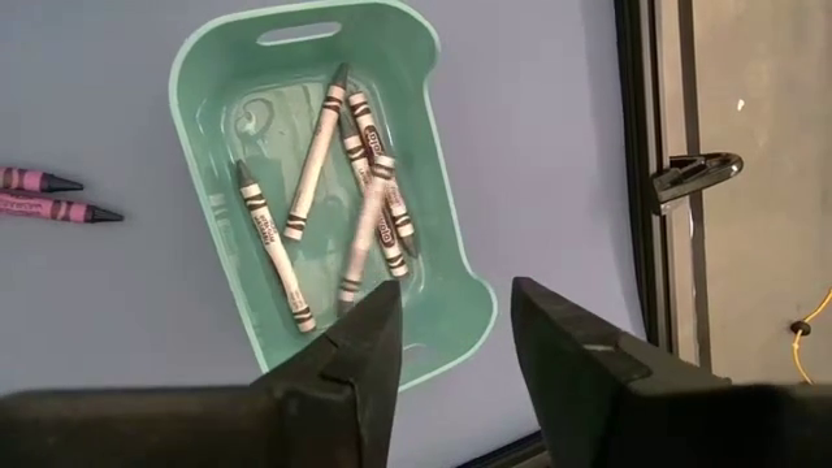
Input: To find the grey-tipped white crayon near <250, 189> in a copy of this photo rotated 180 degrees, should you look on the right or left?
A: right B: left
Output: A
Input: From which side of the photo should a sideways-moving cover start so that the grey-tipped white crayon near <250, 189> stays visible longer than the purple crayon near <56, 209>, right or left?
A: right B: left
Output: B
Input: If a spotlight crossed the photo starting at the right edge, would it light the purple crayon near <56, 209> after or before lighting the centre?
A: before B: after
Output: B
